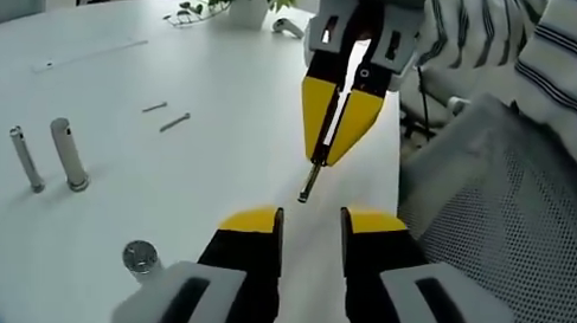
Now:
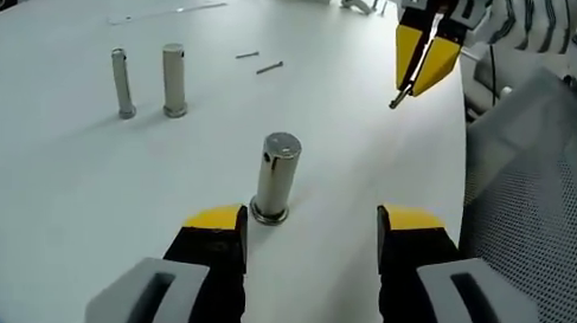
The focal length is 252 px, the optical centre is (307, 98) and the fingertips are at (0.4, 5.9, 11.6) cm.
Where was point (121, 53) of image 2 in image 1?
[18, 133]
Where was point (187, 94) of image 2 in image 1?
[87, 165]
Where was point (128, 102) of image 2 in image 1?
[35, 176]
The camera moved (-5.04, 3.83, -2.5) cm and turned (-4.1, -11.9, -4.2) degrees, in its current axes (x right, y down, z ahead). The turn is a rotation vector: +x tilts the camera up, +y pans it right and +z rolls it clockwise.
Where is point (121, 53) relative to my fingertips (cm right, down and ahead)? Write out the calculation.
Match in image 1: (18, 133)
Lens distortion: too large to triangulate
Depth by eye ≈ 15.9 cm
Right of the camera ≈ -15.0 cm
Down from the camera ≈ -3.6 cm
Offset = (right, down, depth) - fingertips = (-15.0, -3.6, 15.9) - (0.4, 5.9, 11.6) = (-15.4, -9.5, 4.3) cm
Between the fingers? no
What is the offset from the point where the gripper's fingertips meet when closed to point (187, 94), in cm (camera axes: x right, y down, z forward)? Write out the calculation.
Match in image 1: (87, 165)
Lens distortion: too large to triangulate
Depth by eye ≈ 24.2 cm
Right of the camera ≈ -12.5 cm
Down from the camera ≈ -0.5 cm
Offset = (right, down, depth) - fingertips = (-12.5, -0.5, 24.2) - (0.4, 5.9, 11.6) = (-12.9, -6.4, 12.6) cm
Between the fingers? no
